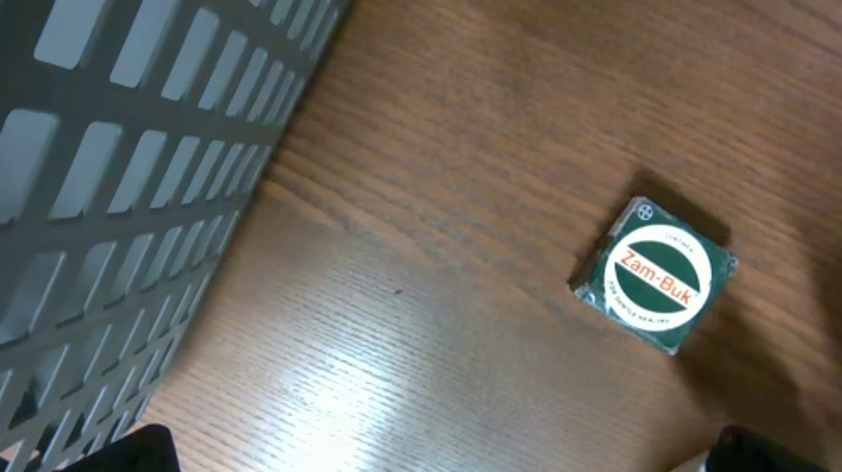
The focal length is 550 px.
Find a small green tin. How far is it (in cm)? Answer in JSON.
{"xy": [654, 278], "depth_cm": 28.7}
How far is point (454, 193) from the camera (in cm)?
31.5
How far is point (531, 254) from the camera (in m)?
0.32
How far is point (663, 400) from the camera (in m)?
0.32
